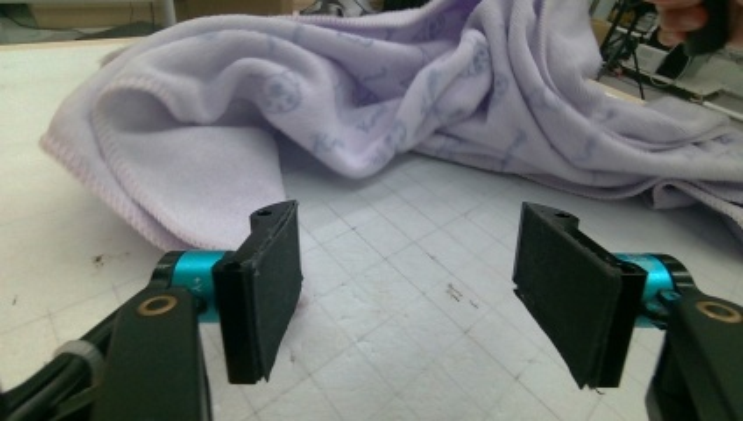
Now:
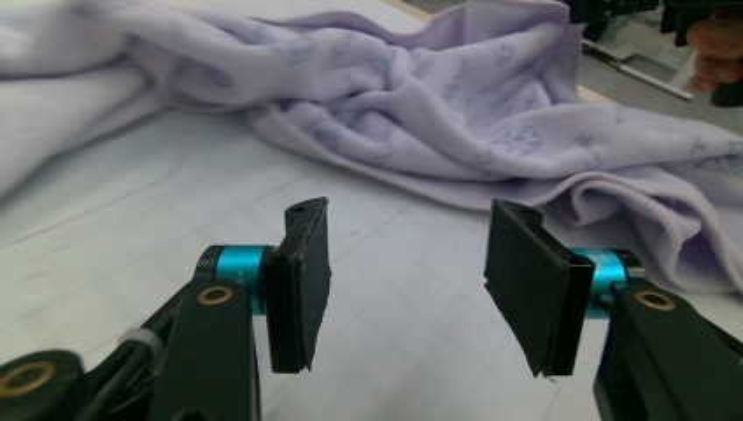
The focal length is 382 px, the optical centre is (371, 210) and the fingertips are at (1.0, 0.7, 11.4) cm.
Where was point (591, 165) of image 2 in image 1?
[673, 173]
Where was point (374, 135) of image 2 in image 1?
[499, 142]
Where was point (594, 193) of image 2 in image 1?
[676, 190]
